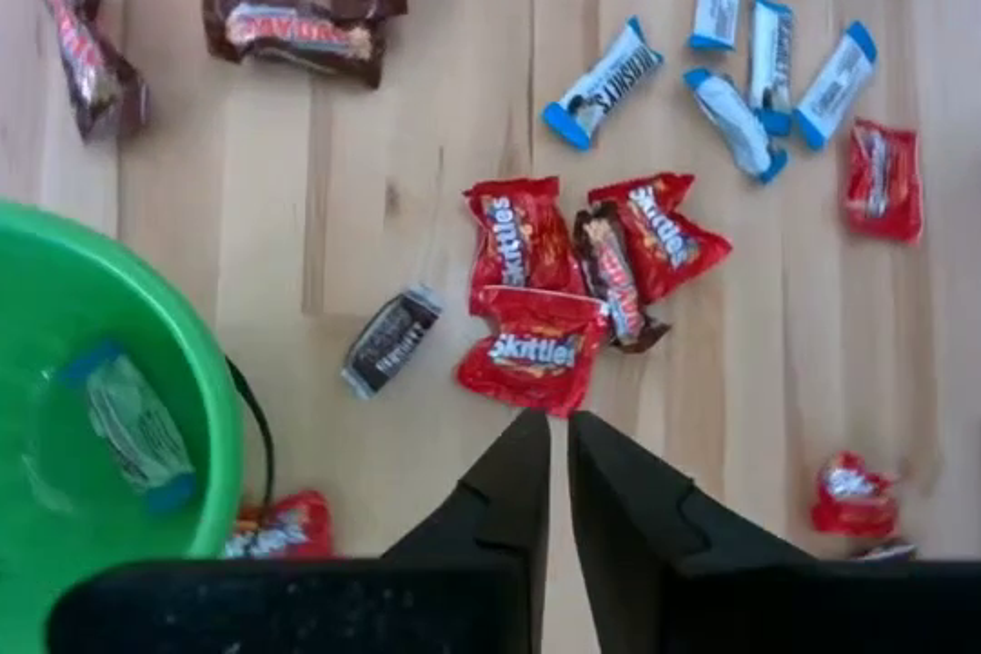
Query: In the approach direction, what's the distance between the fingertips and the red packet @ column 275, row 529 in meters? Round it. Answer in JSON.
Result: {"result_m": 0.16}
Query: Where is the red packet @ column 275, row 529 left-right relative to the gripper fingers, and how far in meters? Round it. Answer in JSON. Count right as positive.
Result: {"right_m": -0.13}
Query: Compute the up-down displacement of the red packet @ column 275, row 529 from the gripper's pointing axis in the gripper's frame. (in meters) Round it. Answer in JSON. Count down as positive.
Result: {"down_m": 0.15}
